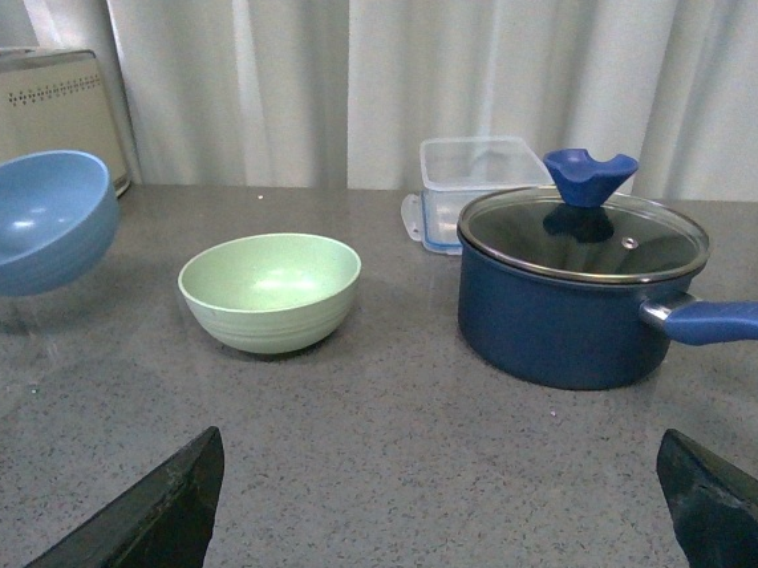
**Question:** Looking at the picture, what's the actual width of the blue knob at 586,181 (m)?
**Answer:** 0.047 metres

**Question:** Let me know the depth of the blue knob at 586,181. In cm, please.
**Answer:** 33.6 centimetres

